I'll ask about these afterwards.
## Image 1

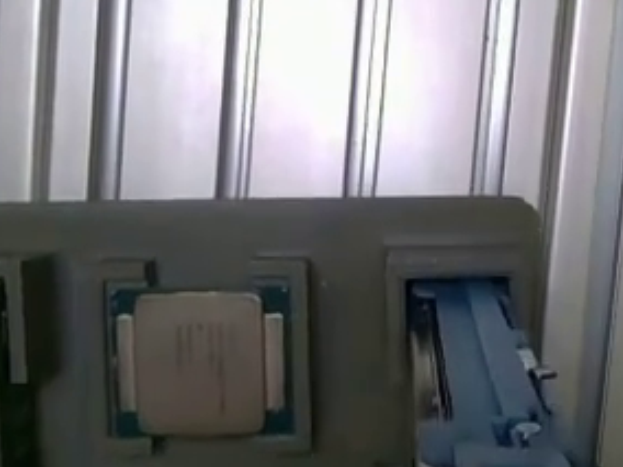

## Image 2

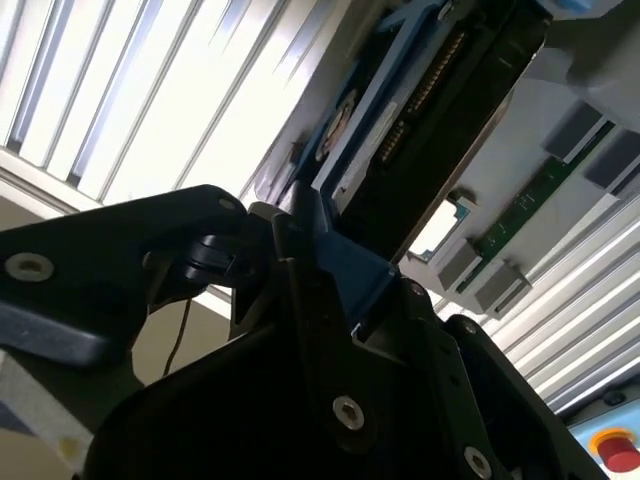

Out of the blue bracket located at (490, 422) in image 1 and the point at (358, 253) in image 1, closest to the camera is the blue bracket located at (490, 422) in image 1.
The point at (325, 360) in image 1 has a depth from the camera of 264 mm.
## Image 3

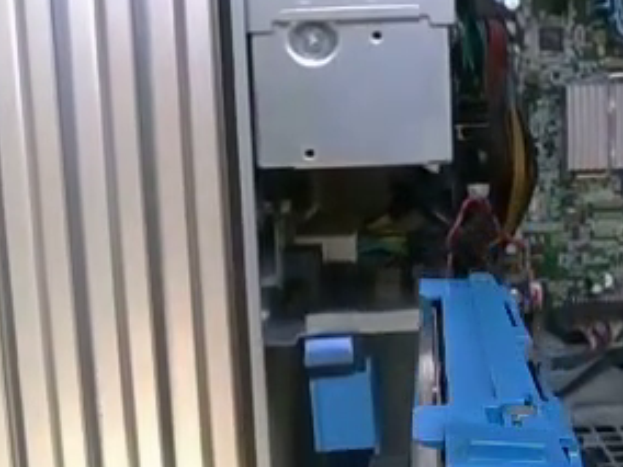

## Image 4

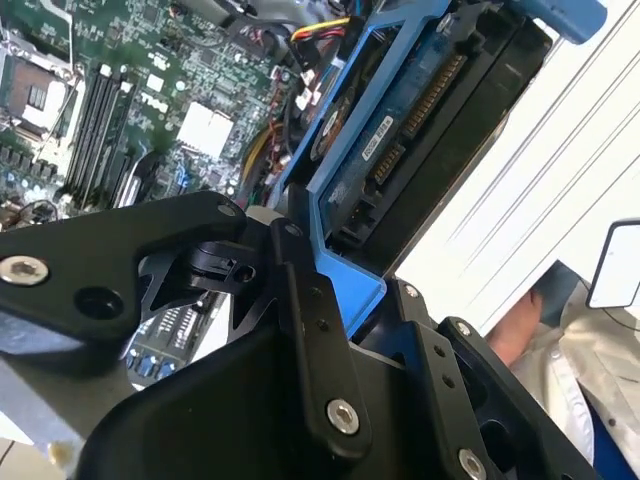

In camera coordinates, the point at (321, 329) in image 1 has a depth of 264 mm.
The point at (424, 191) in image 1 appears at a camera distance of 267 mm.
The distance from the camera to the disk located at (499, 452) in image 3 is 120 mm.
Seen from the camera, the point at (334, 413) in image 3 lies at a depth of 296 mm.
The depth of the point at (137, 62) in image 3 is 448 mm.
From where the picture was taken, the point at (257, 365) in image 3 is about 284 mm away.
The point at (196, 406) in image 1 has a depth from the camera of 259 mm.
